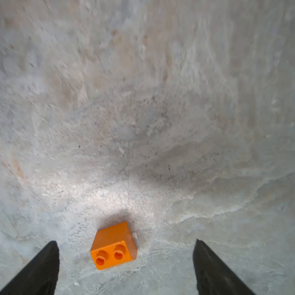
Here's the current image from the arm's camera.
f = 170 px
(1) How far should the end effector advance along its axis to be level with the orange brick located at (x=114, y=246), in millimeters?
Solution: 33 mm
